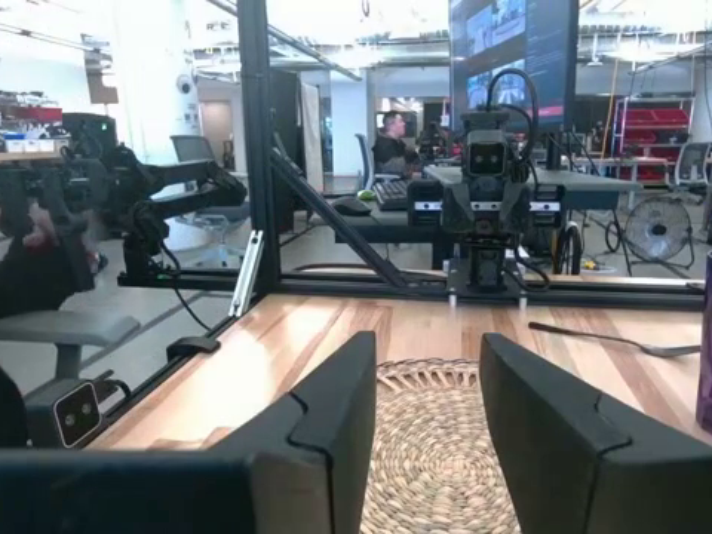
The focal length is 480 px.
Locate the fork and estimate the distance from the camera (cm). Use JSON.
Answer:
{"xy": [659, 350], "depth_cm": 55.1}

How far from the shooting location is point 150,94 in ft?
11.09

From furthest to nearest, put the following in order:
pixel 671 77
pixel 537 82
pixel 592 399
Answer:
1. pixel 671 77
2. pixel 537 82
3. pixel 592 399

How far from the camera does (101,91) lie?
458.2 centimetres

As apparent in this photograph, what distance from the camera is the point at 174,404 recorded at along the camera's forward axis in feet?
1.55

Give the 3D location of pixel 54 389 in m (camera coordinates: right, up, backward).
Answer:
(-0.260, -0.106, -0.428)

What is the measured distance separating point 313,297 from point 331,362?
2.294 ft

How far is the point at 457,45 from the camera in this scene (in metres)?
1.39

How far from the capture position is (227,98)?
4.84m

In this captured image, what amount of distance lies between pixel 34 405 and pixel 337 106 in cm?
489.9

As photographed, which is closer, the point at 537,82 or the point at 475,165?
the point at 475,165

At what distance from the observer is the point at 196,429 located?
0.43 metres

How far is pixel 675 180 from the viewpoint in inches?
178.09

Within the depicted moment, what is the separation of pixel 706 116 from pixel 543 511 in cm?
603.3

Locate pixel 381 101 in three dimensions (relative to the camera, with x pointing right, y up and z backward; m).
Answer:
(0.277, 1.713, -4.974)

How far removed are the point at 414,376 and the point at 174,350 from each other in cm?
28.7

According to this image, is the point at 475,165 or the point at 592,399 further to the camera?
the point at 475,165

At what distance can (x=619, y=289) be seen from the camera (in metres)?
0.74
